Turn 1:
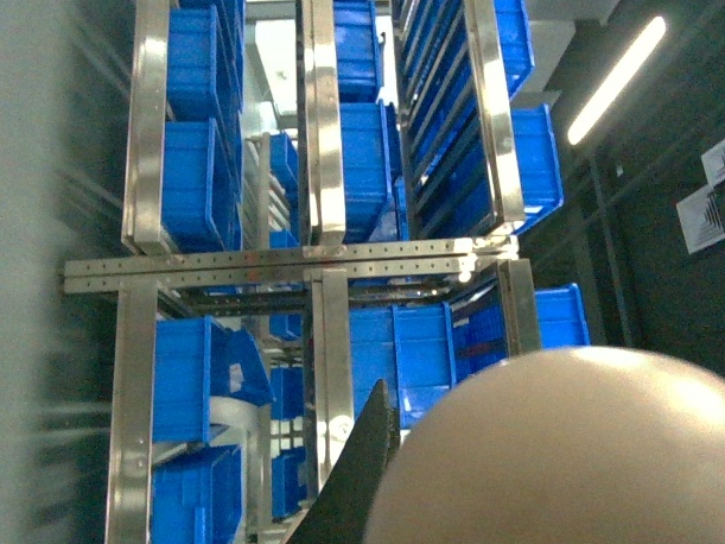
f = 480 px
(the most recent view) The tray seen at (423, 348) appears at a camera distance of 142 cm.
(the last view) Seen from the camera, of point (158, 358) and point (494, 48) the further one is point (494, 48).
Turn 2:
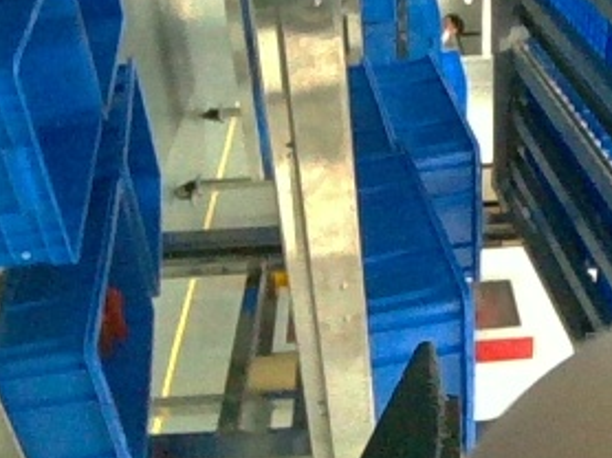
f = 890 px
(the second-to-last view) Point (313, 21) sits 164 cm from the camera.
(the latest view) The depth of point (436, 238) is 141 cm.
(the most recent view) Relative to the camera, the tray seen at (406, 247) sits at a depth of 141 cm.
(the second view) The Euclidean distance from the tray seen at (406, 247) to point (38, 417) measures 63 cm.
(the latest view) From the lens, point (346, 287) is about 125 cm away.
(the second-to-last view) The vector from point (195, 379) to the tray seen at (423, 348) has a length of 66 cm.
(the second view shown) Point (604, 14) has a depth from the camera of 146 cm.
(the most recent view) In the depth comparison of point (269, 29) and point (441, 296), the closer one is point (269, 29).
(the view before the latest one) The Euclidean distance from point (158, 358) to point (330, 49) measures 113 cm.
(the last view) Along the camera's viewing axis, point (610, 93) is 148 cm out.
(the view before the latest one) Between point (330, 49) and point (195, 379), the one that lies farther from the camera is point (330, 49).
